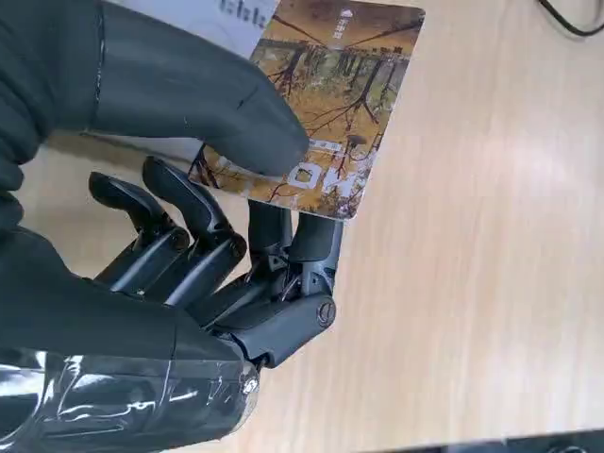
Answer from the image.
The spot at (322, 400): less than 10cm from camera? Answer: No.
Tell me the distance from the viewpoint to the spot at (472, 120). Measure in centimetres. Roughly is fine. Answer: 30cm.
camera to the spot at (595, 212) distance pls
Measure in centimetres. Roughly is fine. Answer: 37cm.
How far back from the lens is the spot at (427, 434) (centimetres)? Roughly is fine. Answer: 27cm.
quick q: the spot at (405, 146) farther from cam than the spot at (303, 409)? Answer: Yes.
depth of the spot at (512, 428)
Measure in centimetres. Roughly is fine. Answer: 31cm.
